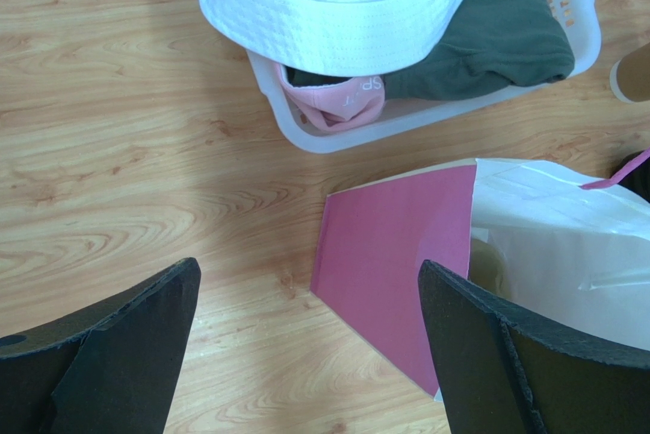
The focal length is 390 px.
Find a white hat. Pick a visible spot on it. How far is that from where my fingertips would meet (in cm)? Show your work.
Where the fingertips would meet: pixel (308, 270), depth ≈ 14.9 cm
White hat: pixel (341, 38), depth ≈ 29.0 cm
Ahead = object depth - fingertip depth = 29.0 - 14.9 = 14.1 cm
Right of the fingertips ≈ 2.4 cm
Down from the fingertips ≈ -15.5 cm
Total distance = √(ahead² + right² + down²) = √(14.1² + 2.4² + (-15.5)²) = 21.1 cm
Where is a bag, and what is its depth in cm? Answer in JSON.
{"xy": [592, 248], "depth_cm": 31.4}
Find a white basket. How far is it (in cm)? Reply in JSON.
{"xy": [408, 113], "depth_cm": 34.3}
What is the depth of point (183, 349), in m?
0.133
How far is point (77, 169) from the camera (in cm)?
38.2
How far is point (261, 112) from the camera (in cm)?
42.3
